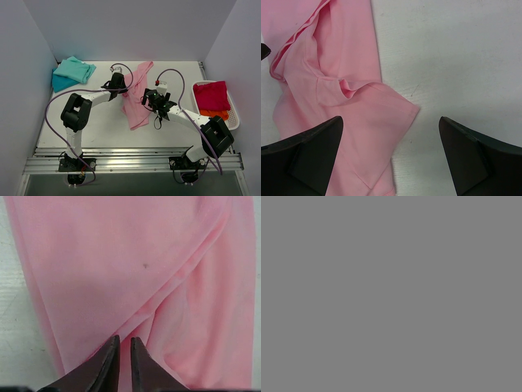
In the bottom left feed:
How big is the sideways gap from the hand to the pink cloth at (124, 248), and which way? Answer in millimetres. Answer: Best guess: 4 millimeters left.
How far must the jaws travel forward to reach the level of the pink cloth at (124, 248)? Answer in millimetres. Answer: About 76 millimeters.
